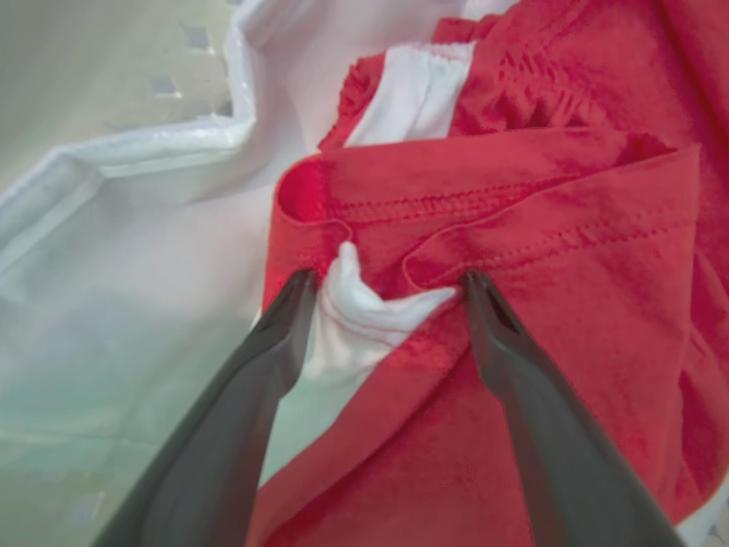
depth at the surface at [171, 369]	108 millimeters
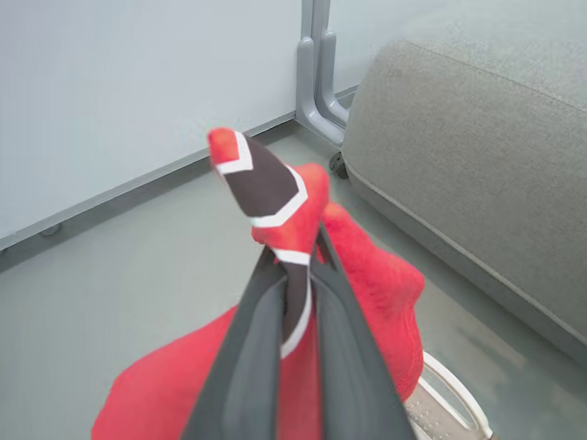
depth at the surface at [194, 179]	649 millimeters
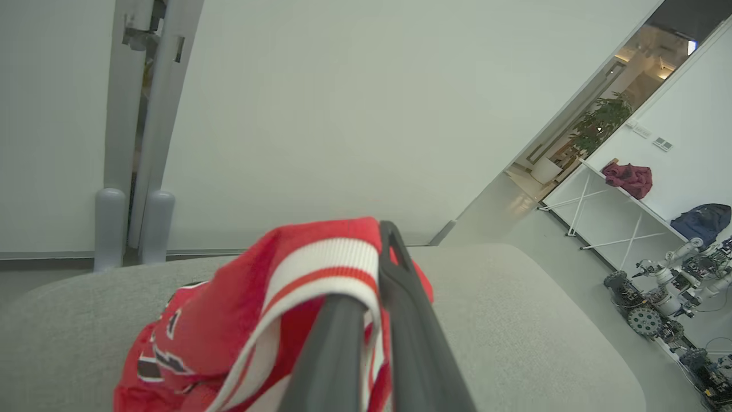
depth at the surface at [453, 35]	534 millimeters
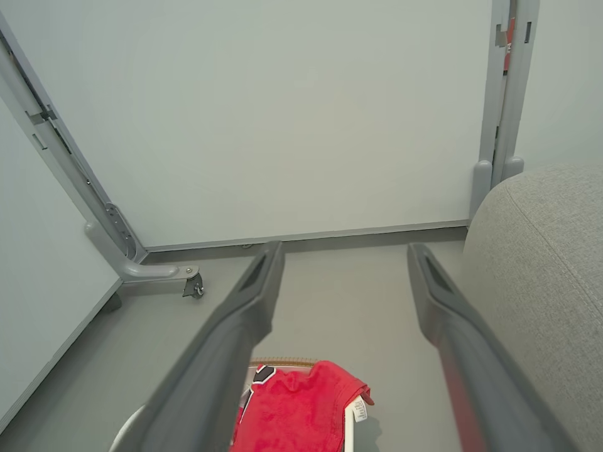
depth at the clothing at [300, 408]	422 millimeters
